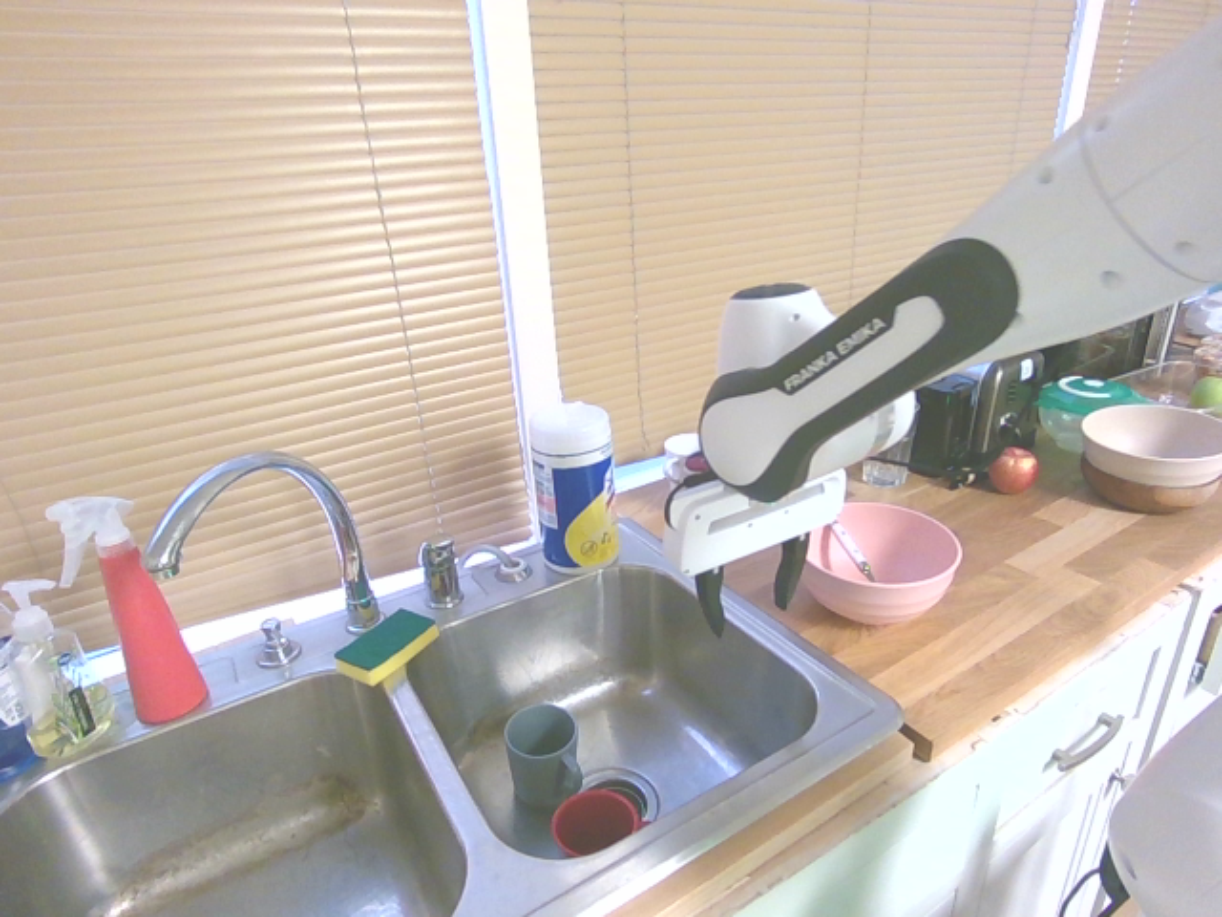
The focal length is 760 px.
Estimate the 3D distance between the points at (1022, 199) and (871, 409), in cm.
14.0
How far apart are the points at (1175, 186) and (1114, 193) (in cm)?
2.5
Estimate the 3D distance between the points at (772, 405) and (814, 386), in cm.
3.6
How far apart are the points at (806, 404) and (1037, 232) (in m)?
0.162
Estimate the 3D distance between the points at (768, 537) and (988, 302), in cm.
37.5
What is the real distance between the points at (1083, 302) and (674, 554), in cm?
39.8
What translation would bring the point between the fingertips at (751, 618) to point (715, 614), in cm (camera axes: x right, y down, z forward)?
-4.4, -1.3, -4.1
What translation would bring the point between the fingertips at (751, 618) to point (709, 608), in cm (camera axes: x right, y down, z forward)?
-4.9, -1.7, -3.4
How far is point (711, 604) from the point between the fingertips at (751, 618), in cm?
6.8
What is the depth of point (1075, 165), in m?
0.386
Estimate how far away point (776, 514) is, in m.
0.734
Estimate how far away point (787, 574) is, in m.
0.793
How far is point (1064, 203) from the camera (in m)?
0.389
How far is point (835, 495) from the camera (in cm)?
76.3
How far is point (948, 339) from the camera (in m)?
0.424
